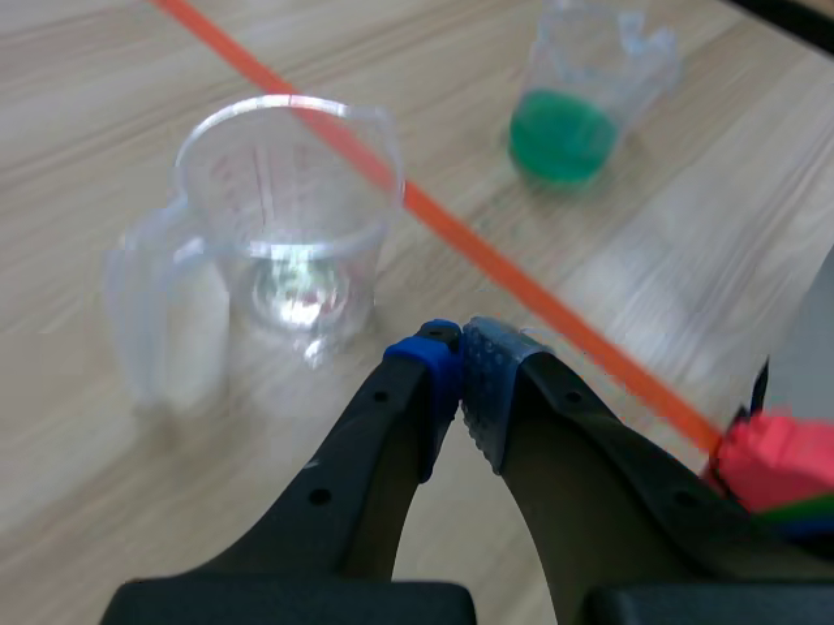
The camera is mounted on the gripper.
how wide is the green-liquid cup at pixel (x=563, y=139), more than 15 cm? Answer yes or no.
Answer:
No.
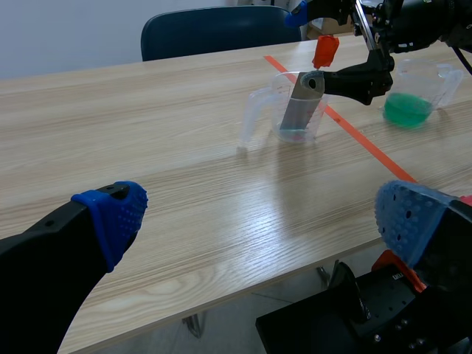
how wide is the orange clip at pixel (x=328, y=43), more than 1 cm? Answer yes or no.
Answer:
Yes.
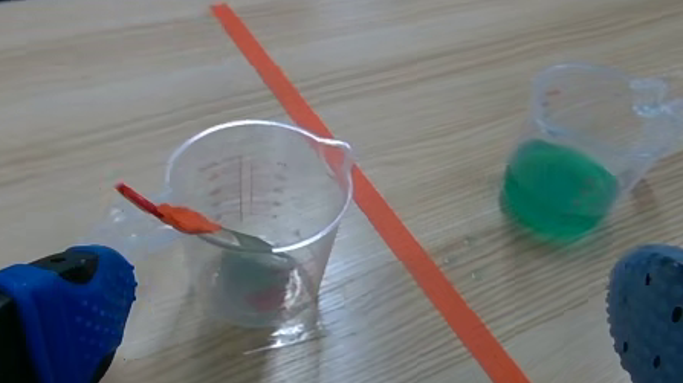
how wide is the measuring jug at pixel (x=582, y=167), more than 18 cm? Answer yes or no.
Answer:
No.
